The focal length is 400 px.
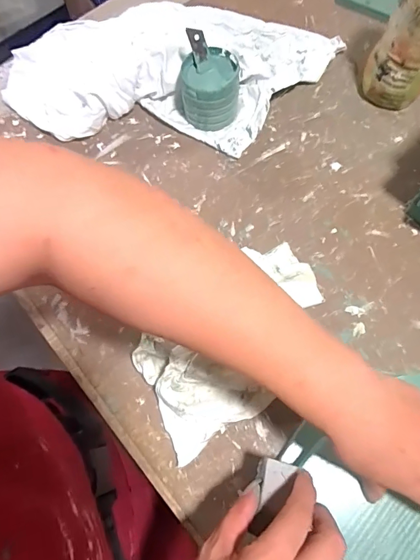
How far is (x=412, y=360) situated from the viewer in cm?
39.4

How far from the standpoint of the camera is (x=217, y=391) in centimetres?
38.5

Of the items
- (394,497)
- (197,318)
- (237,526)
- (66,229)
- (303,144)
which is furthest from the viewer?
(303,144)

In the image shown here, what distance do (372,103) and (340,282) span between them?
23.5 centimetres

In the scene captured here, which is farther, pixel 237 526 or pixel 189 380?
pixel 189 380

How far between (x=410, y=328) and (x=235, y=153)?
0.904ft

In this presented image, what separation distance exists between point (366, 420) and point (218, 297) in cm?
12.1

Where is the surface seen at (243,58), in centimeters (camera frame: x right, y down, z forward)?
(4.0, -26.8, 48.3)

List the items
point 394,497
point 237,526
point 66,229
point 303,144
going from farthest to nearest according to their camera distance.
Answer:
point 303,144 → point 394,497 → point 237,526 → point 66,229

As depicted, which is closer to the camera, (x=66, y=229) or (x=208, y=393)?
(x=66, y=229)

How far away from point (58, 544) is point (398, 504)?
10.75 inches

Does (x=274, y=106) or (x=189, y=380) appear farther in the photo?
(x=274, y=106)

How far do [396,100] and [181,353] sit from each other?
1.270ft

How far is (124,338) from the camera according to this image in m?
0.412

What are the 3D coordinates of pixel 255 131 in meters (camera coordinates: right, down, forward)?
(0.055, -0.181, 0.485)

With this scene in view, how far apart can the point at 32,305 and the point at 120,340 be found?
10.8 cm

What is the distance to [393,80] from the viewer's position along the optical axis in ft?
1.465

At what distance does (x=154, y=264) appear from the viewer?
19.6cm

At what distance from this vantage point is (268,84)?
477 mm

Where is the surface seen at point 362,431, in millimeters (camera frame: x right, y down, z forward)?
(92, 91, 239)

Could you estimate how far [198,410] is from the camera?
37.9 centimetres

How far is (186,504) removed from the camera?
360 mm

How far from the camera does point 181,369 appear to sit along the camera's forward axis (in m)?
0.358
